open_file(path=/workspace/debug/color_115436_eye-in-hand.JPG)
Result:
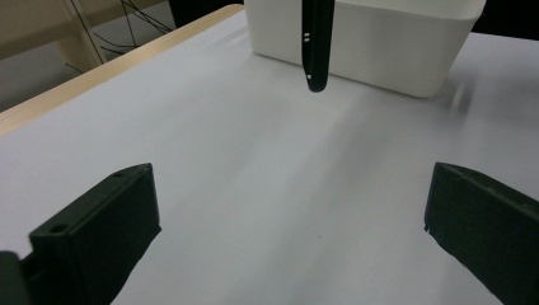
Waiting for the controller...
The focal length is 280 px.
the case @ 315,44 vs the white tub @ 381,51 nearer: the case
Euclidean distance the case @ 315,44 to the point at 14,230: 274 millimeters
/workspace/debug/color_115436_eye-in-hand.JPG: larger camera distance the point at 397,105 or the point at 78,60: the point at 78,60
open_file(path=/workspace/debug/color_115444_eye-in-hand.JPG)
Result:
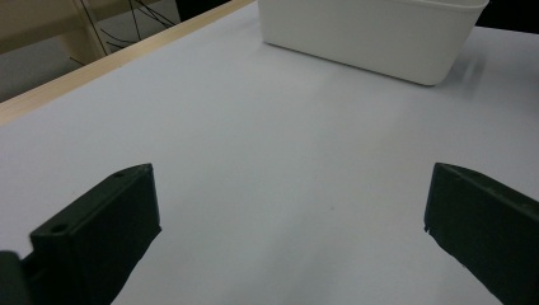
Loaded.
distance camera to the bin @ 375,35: 329 millimeters
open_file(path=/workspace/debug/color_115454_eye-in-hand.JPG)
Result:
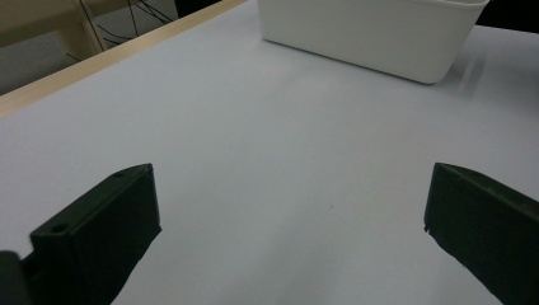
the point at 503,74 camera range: 363 millimeters
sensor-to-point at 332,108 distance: 315 millimeters
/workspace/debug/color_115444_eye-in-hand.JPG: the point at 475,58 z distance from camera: 399 millimeters
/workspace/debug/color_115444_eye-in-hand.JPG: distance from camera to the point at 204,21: 544 millimeters
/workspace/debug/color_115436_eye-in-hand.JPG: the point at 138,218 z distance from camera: 77 millimeters
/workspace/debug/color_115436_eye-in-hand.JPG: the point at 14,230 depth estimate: 223 millimeters
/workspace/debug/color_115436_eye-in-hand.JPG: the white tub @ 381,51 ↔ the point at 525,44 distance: 298 millimeters
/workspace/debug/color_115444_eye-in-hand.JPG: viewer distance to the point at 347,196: 233 millimeters
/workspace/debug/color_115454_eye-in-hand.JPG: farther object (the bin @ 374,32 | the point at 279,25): the point at 279,25
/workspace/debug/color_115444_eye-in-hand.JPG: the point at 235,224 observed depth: 216 millimeters
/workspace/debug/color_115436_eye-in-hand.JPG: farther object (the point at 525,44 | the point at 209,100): the point at 525,44
